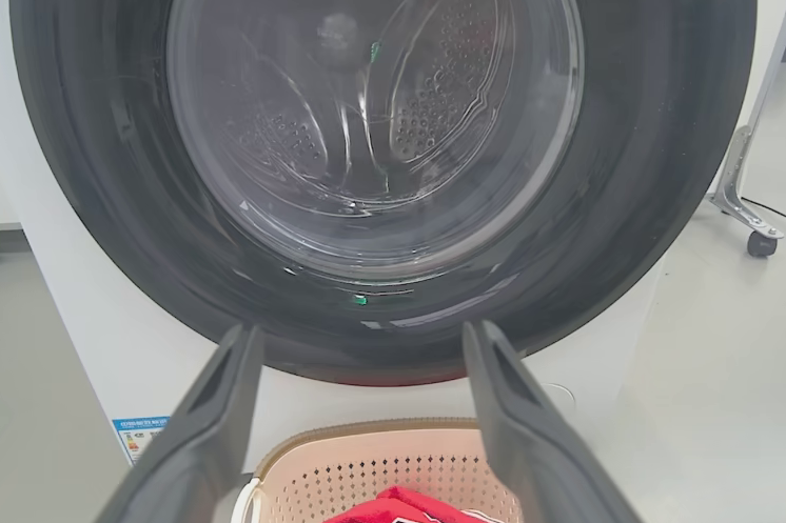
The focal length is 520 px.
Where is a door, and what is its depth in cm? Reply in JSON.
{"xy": [102, 142], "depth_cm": 36.3}
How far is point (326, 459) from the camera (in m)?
0.516
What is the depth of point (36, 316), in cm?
87.7
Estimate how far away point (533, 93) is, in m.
0.405
